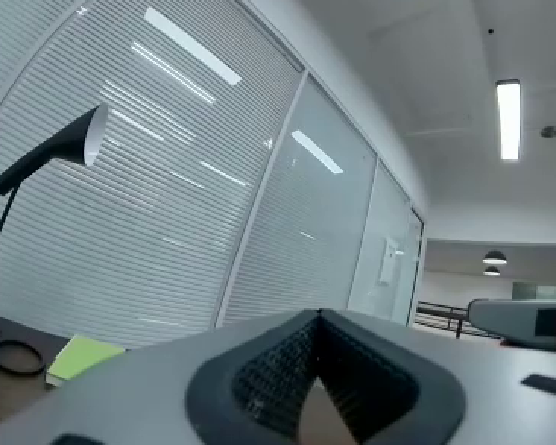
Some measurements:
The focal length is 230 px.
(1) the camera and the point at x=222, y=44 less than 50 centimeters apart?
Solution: No
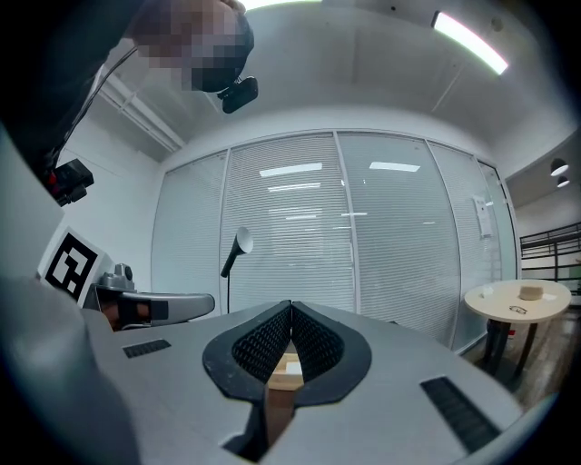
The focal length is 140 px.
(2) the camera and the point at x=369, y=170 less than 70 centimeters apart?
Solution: No
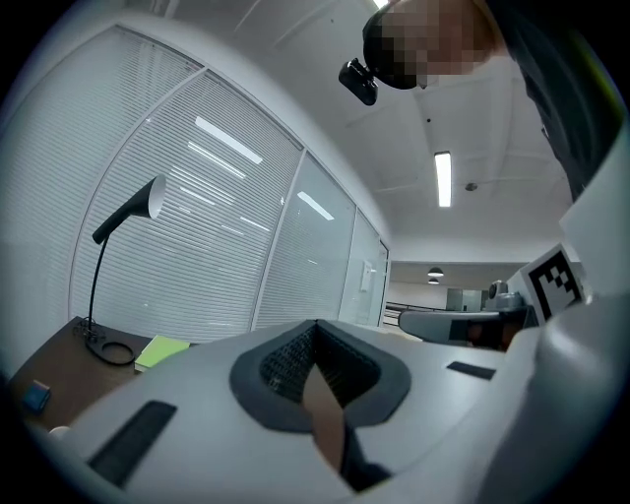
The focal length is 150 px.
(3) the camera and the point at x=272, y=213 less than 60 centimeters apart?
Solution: No
